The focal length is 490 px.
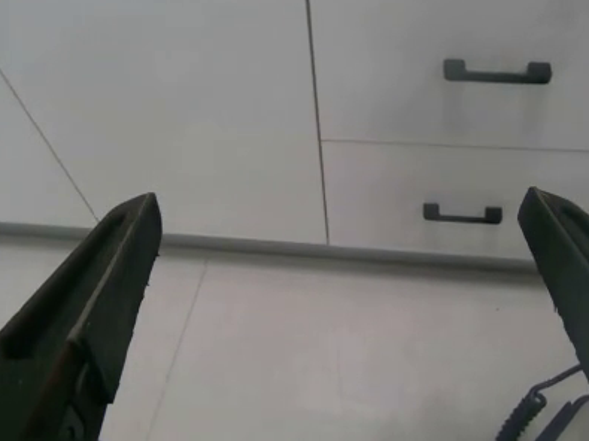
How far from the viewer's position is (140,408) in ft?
2.453

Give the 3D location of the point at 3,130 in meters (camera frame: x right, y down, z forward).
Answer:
(-0.406, -0.126, 0.693)

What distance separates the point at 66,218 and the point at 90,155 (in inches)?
7.57

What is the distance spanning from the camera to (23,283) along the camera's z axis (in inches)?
36.32

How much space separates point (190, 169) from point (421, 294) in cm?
43.6

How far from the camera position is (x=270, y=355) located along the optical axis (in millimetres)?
787

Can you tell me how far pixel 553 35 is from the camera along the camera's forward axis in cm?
46.7

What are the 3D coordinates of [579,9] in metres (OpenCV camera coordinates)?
(0.261, -0.194, 0.445)

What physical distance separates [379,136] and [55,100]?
41.2 centimetres

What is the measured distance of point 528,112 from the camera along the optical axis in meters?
0.537

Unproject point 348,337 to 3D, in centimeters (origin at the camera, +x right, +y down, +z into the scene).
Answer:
(8.6, 19.0, 79.4)

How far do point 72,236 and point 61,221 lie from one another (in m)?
0.120

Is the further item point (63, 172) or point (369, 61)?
point (63, 172)

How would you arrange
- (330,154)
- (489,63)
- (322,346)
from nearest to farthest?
(489,63)
(330,154)
(322,346)

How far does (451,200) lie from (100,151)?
0.491 metres

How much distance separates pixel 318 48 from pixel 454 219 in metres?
0.300

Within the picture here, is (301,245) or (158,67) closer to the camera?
(158,67)

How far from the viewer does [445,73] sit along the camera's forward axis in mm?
506

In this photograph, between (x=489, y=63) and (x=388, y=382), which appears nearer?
(x=489, y=63)

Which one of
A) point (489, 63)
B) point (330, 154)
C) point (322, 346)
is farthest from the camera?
point (322, 346)

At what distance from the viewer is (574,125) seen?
1.775 ft

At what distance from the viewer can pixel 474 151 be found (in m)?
0.590

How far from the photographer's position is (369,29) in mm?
493
